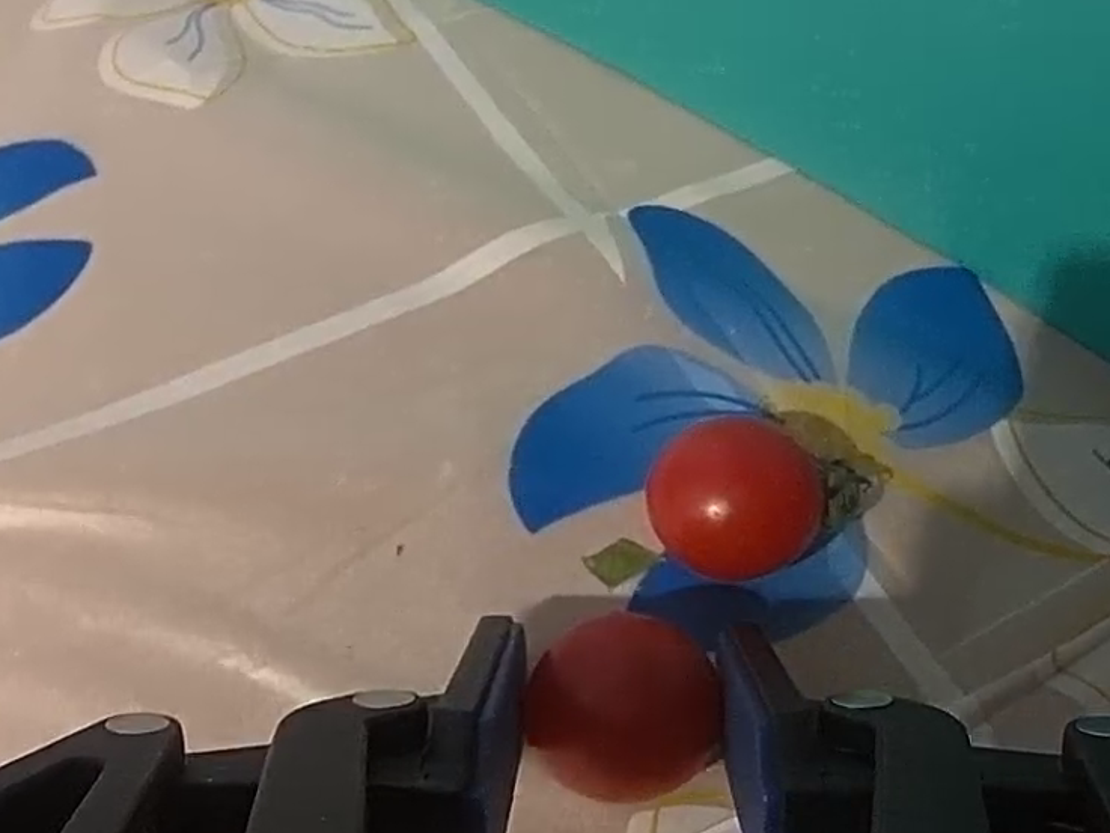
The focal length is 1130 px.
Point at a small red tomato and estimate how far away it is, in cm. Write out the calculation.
Position in the image: (731, 490)
Edge pixels: (655, 532), (816, 461)
Size in pixels = sqrt((816 - 655)^2 + (532 - 461)^2) = 176 px
True size ≈ 2.8 cm
Distance = focal length * true size / size in pixels = 1130 * 2.8 / 176 = 18.0 cm
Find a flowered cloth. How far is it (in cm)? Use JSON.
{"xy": [20, 286], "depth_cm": 21.4}
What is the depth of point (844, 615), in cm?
17.9
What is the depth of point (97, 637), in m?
0.17
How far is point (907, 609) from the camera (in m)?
0.18
